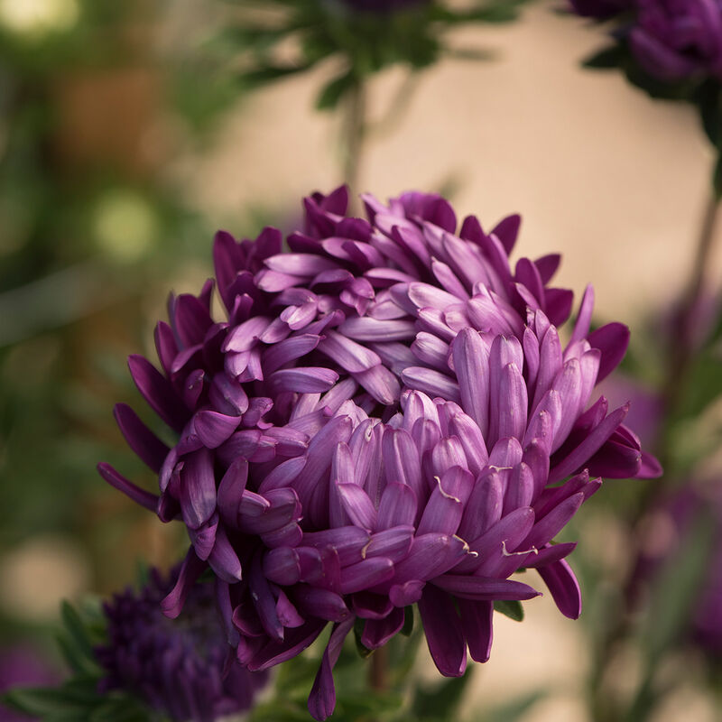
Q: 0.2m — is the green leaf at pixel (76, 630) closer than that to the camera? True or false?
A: False.
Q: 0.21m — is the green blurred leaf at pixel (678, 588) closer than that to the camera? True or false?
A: False.
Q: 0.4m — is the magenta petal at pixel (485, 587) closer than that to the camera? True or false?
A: True.
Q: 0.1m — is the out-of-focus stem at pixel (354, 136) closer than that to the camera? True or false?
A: False.
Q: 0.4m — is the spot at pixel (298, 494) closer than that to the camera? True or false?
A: True.
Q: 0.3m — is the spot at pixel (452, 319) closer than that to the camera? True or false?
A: True.
